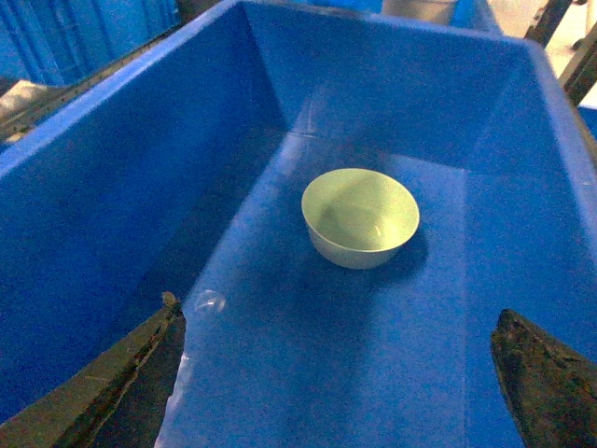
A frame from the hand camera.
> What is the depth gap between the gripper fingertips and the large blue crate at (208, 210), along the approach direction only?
30.6 centimeters
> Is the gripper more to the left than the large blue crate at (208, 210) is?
No
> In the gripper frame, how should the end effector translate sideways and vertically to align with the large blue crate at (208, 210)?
Left: 12.9 centimeters, then down: 12.4 centimeters
